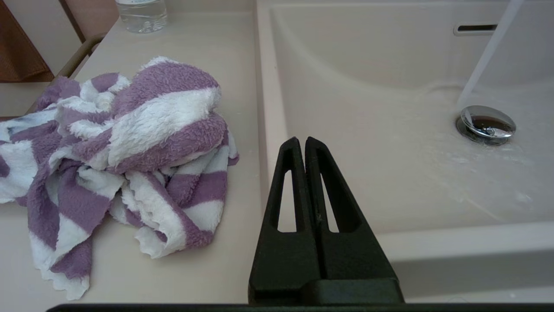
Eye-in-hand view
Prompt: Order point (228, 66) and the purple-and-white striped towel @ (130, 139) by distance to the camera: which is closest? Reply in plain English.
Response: The purple-and-white striped towel @ (130, 139).

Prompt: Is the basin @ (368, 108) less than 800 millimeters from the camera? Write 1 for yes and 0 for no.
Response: 1

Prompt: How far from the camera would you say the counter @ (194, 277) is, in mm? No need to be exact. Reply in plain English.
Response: About 182 millimeters.

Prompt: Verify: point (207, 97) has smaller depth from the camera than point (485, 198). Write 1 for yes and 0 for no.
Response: 1

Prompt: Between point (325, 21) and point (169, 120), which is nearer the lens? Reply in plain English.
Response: Point (169, 120) is nearer the lens.

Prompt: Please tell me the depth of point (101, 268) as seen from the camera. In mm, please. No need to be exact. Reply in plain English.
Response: It's 185 millimeters away.

